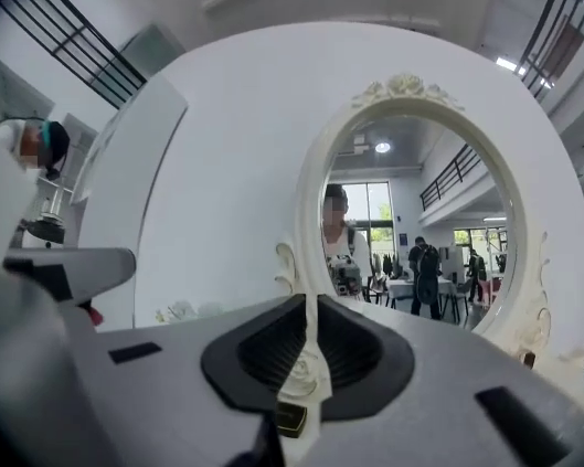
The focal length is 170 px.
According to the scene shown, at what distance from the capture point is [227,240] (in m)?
0.408

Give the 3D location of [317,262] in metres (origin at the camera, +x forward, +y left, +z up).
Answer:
(0.288, -0.044, -0.051)

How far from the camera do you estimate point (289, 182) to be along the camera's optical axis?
376mm

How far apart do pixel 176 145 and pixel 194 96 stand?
0.376m

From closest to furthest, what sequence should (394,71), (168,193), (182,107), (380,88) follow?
(380,88) < (394,71) < (168,193) < (182,107)

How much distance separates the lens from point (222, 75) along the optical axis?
2.168 ft

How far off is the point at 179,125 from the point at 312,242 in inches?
35.39

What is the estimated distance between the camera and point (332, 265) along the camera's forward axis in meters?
0.302

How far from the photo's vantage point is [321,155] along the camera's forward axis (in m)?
0.319

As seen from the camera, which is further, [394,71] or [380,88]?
[394,71]

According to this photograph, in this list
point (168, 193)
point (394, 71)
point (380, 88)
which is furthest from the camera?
point (168, 193)

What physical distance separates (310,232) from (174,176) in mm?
590

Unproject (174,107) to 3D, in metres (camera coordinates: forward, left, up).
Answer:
(0.629, 0.621, 0.616)

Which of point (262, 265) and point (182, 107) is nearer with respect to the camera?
point (262, 265)

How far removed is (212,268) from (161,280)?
248mm

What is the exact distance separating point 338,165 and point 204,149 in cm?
48.2

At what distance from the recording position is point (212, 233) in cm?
43.0

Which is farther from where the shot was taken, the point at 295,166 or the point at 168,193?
the point at 168,193

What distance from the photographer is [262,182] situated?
40.5cm

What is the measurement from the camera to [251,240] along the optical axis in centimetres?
38.4

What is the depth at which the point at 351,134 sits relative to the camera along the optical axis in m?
0.329

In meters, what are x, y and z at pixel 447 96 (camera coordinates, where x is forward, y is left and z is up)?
(0.224, -0.381, 0.333)

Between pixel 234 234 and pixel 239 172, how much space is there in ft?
0.571
